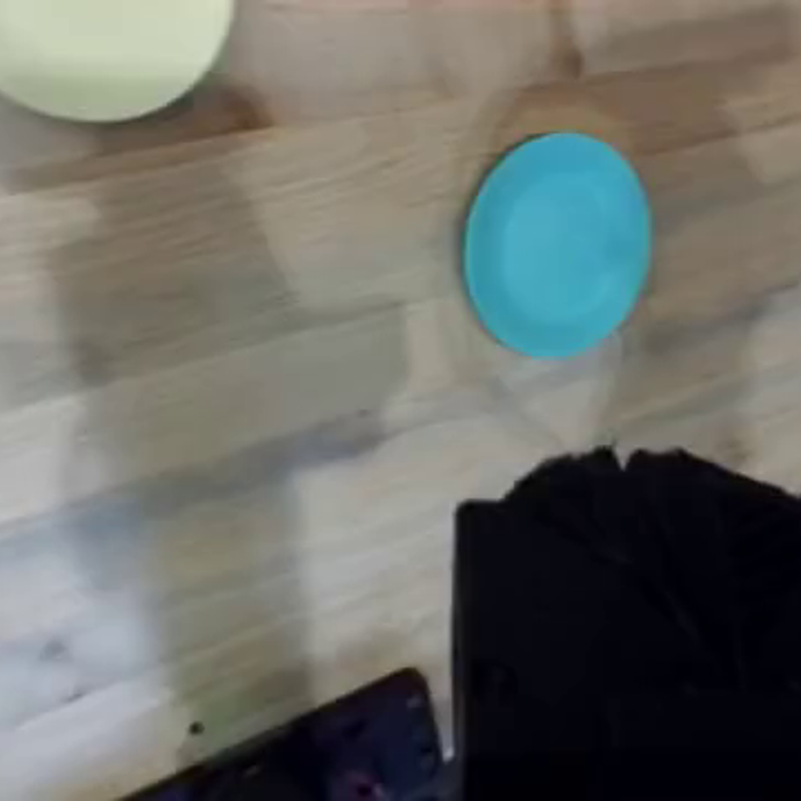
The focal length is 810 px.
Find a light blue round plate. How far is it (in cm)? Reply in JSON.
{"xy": [559, 221], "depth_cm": 42.3}
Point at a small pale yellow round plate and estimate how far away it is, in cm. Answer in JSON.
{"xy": [90, 58], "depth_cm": 31.8}
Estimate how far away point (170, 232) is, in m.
0.349
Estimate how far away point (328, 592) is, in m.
0.419
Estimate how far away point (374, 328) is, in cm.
39.8
